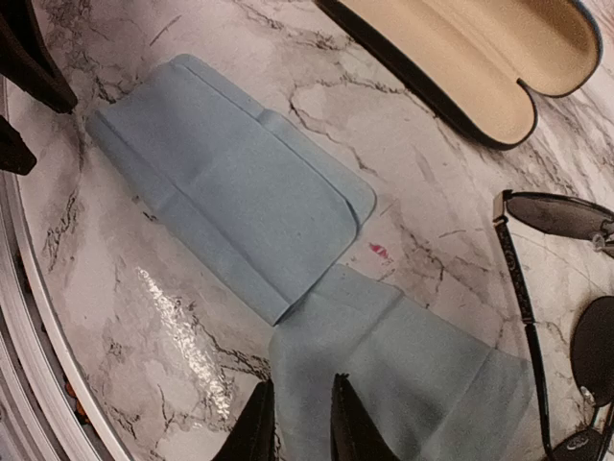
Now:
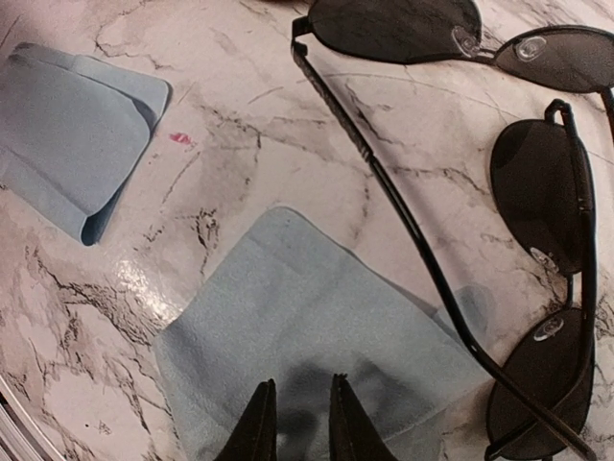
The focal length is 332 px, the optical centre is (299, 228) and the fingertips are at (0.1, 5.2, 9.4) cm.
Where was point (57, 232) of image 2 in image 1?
[228, 296]
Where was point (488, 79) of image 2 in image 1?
[589, 253]
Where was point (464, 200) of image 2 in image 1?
[553, 346]
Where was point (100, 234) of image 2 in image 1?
[288, 317]
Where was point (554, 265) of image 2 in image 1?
[593, 400]
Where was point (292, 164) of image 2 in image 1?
[460, 300]
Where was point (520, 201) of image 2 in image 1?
[588, 356]
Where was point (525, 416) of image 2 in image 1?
out of view
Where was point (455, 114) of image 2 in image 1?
[564, 280]
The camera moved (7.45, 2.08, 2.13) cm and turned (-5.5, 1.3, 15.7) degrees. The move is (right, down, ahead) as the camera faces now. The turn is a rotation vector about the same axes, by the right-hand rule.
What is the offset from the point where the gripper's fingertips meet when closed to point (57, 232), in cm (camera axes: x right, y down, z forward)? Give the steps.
Same point in image 1: (228, 296)
Lens distortion: too large to triangulate
Estimated depth ≈ 11.2 cm
Right of the camera ≈ -10.0 cm
Down from the camera ≈ 0.1 cm
From the fingertips = (right, down, depth) - fingertips = (-10.0, 0.1, 11.2) - (0.1, 5.2, 9.4) = (-10.1, -5.1, 1.8) cm
Would the fingertips close on that exact spot? no
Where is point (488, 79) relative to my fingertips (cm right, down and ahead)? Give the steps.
Same point in image 1: (589, 253)
Lens distortion: too large to triangulate
Estimated depth ≈ 11.7 cm
Right of the camera ≈ 8.2 cm
Down from the camera ≈ -6.4 cm
From the fingertips = (right, down, depth) - fingertips = (8.2, -6.4, 11.7) - (0.1, 5.2, 9.4) = (8.1, -11.6, 2.3) cm
Would the fingertips close on that exact spot? no
